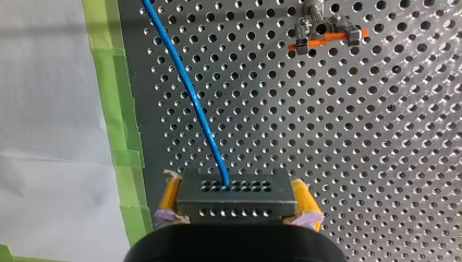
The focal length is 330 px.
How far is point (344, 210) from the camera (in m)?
0.40
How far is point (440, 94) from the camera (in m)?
0.32
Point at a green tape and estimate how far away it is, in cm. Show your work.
Position in the image: (117, 119)
Edge pixels: (105, 123), (136, 118)
Span in the image = sqrt((136 - 105)**2 + (123 - 118)**2) = 31 px
Actual span ~ 4.1 cm
Distance = focal length * actual span / span in the image = 330 * 4.1 / 31 = 43.6 cm
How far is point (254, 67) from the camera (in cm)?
34.4
